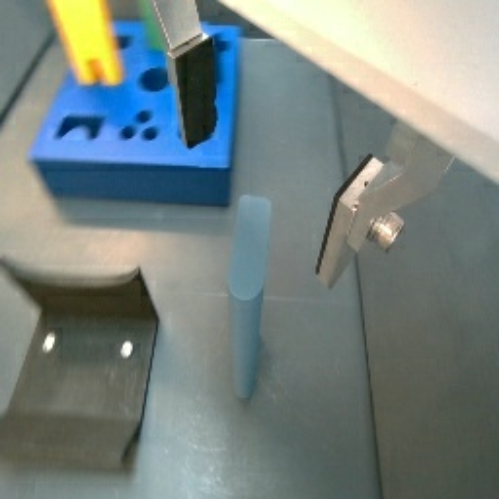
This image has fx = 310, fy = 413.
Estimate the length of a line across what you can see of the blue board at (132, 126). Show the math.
Physical span ≈ 23.1 cm
Edge pixels: (128, 197), (139, 22)
Span in the image = √((139 - 128)² + (197 - 22)²) = 175 px
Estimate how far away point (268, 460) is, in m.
0.257
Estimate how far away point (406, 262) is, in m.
0.289
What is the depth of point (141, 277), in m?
0.256
